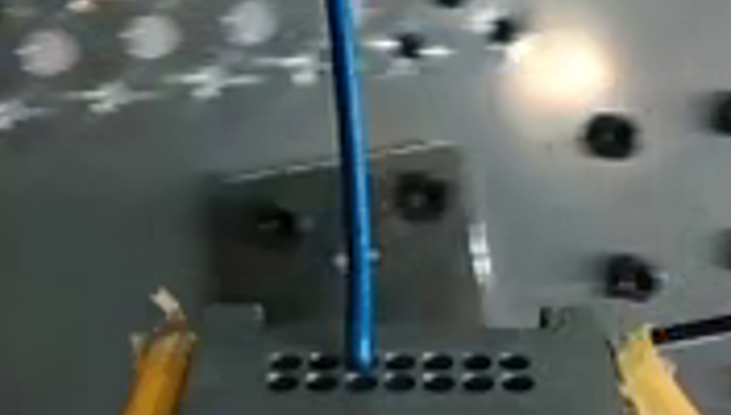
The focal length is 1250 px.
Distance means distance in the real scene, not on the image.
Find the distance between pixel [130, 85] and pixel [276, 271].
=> Straight line: 4.6 centimetres.
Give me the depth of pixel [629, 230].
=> About 26.3 centimetres from the camera.
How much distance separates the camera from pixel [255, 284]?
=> It's roughly 24.8 centimetres from the lens.
